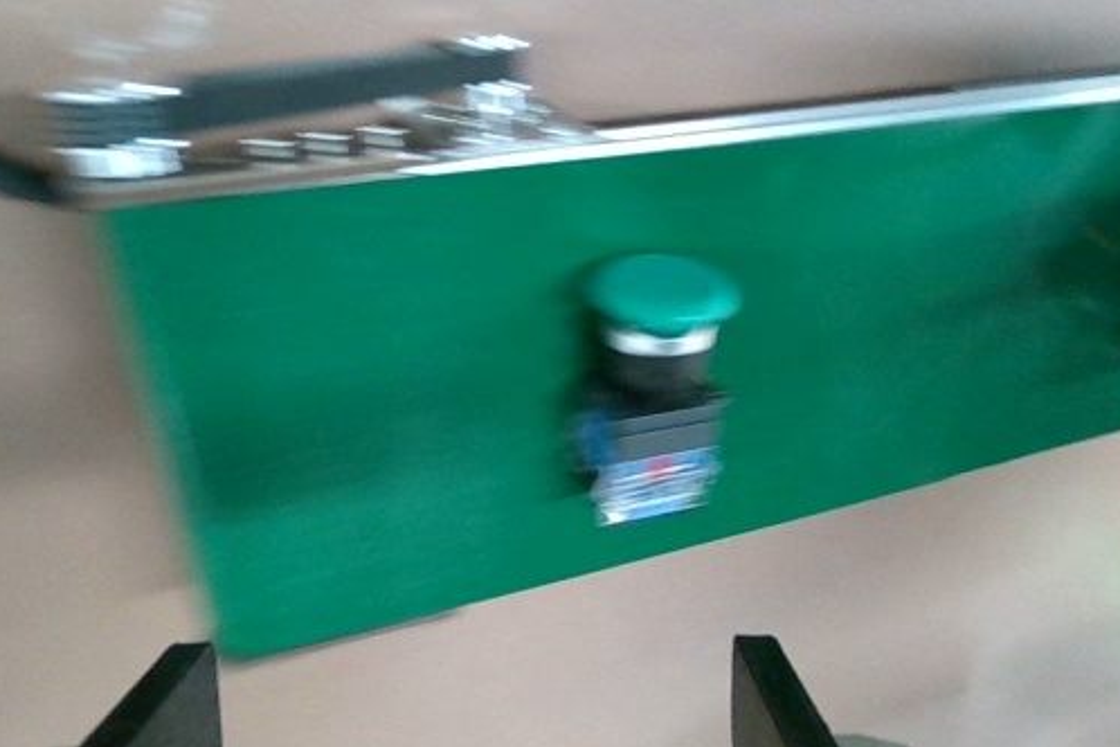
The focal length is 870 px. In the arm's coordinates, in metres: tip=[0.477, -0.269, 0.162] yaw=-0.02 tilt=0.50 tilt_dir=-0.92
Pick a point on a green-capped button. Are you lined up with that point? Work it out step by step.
Green-capped button: pixel (655, 295)
Where the gripper would land: (384, 395)
Error right in the picture ~ 0.078 m
Error up in the picture ~ 0.026 m
Picture right, in the arm's axes = (cos(yaw), sin(yaw)) = (cos(-0.02), sin(-0.02)) = (1.000, -0.020)
Picture up, in the arm's axes = (-sin(yaw), cos(yaw)) = (0.020, 1.000)
Move = error right * picture right + error up * picture up = 0.078 * (1.000, -0.020) + 0.026 * (0.020, 1.000) = (0.079, 0.024) m
New position = tip + move = (0.477, -0.269) + (0.079, 0.024) = (0.556, -0.245) m
Length of the move = sqrt(0.079**2 + 0.024**2) = 0.083 m
Lined up (within 0.02 m)? 0.083 >= 0.02, so no
